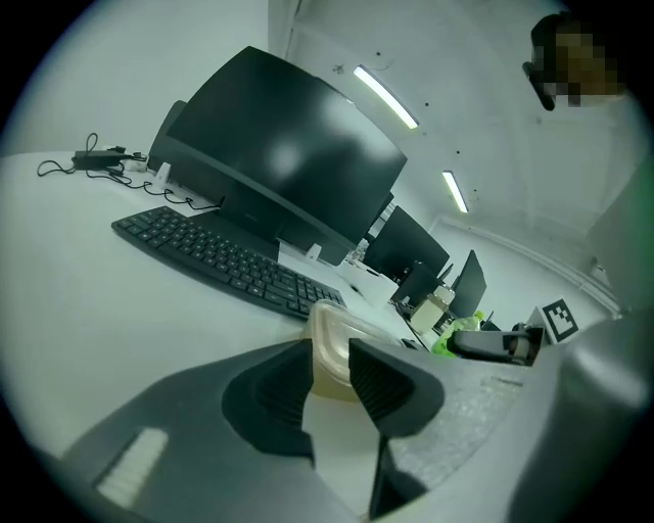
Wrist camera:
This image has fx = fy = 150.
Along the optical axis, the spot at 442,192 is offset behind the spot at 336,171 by 246 centimeters.
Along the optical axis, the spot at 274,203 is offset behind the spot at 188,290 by 23 centimeters.
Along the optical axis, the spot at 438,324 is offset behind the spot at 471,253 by 12 centimeters.
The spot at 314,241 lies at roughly 52 centimeters from the camera.
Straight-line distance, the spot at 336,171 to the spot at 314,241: 25 centimeters.
